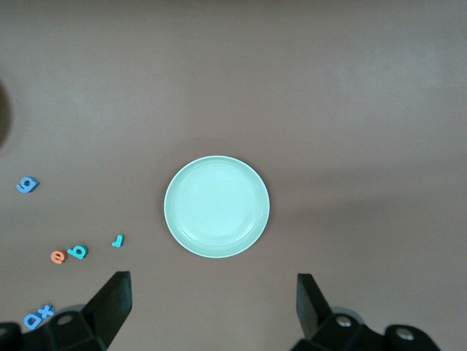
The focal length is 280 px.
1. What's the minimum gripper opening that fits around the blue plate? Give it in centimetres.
19.7
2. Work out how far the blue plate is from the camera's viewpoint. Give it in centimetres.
55.1
